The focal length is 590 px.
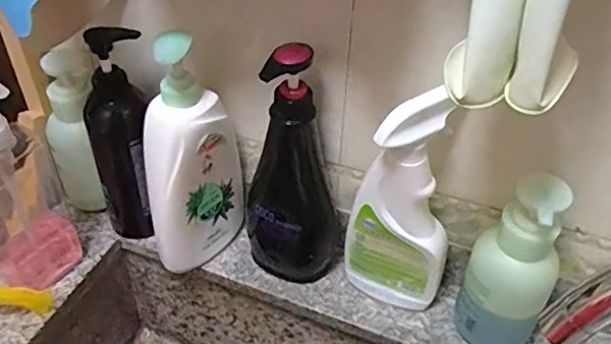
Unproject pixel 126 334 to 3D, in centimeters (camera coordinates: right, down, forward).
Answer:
(-24.8, 22.5, 82.5)

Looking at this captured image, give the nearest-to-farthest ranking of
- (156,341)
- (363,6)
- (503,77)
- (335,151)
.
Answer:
(503,77) → (363,6) → (335,151) → (156,341)

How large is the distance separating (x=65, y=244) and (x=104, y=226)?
0.057 metres

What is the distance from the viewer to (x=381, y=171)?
52.6cm

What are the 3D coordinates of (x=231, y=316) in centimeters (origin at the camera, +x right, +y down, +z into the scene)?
(-9.2, 17.9, 74.3)

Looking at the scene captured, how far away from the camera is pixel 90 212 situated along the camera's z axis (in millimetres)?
745

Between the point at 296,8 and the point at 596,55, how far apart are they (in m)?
0.253

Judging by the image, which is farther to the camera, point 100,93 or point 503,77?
point 100,93

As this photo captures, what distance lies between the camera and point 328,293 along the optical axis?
2.149ft

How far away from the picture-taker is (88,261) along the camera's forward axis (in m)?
0.681

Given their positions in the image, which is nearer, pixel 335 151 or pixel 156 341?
pixel 335 151

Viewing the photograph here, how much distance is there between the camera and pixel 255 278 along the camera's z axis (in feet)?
2.195

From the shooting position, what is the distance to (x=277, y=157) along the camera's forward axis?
0.601 m

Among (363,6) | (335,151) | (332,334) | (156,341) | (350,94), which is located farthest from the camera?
(156,341)

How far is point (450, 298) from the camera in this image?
0.654 m

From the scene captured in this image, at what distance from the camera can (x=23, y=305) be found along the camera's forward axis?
0.626 metres

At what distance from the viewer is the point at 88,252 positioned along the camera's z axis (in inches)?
27.15

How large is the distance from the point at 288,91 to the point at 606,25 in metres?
0.259

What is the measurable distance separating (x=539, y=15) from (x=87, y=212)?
0.596 m

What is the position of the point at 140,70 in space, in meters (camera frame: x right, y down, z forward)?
(-0.180, -0.110, 0.641)

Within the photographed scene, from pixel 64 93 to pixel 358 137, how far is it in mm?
326

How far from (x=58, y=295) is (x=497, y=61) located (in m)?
0.521

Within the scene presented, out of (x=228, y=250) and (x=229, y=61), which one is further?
(x=228, y=250)
